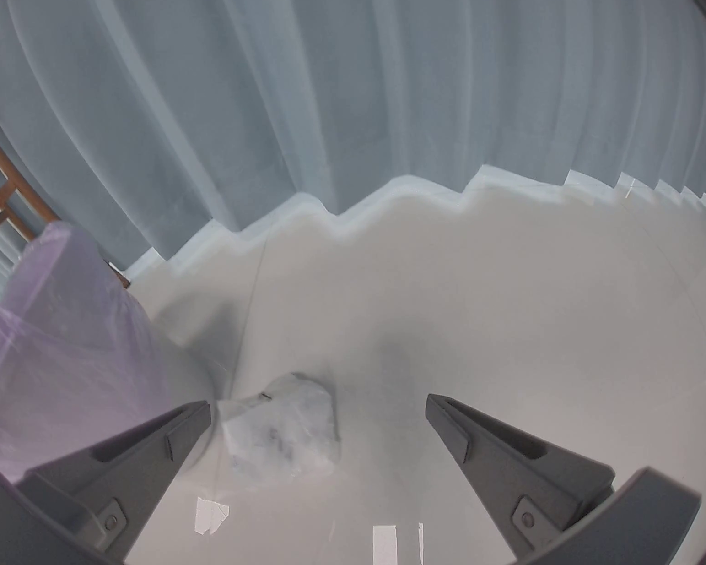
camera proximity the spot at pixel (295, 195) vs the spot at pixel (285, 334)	the spot at pixel (285, 334)
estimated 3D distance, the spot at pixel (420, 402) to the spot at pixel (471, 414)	6.9 inches
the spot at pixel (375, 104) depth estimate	12.6 inches
